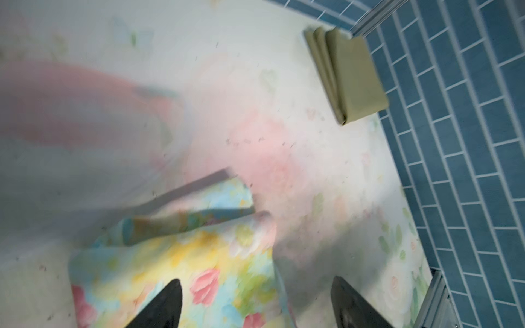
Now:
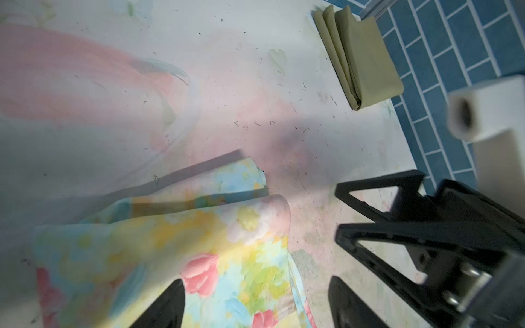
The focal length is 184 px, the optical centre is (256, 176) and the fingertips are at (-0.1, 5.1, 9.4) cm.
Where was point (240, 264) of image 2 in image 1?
[236, 276]
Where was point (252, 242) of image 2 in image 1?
[246, 256]
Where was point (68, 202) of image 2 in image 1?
[79, 215]
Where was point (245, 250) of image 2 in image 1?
[240, 263]
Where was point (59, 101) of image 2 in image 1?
[70, 127]
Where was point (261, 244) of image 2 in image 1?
[252, 257]
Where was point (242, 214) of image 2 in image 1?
[239, 232]
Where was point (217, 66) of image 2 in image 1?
[211, 89]
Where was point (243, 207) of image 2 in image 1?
[240, 226]
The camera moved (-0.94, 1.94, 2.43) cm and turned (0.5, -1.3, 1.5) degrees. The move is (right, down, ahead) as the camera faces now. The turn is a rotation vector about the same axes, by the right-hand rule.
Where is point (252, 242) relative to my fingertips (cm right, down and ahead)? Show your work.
Same point in image 1: (246, 256)
Lens distortion: small, but non-square pixels can throw off triangulation
Estimated depth ≈ 15.8 cm
Right of the camera ≈ -0.3 cm
Down from the camera ≈ 5.3 cm
From the fingertips = (right, down, depth) - fingertips = (-0.3, 5.3, 15.8) - (-0.1, 5.1, 9.4) = (-0.2, 0.2, 6.4) cm
Is that point where the fingertips would close? no
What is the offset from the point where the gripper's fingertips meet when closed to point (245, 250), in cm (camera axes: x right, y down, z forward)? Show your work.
Same point in image 1: (240, 263)
Lens distortion: small, but non-square pixels can throw off triangulation
Estimated depth ≈ 15.5 cm
Right of the camera ≈ -0.9 cm
Down from the camera ≈ 5.8 cm
From the fingertips = (right, down, depth) - fingertips = (-0.9, 5.8, 15.5) - (-0.1, 5.1, 9.4) = (-0.8, 0.7, 6.1) cm
Is that point where the fingertips would close? no
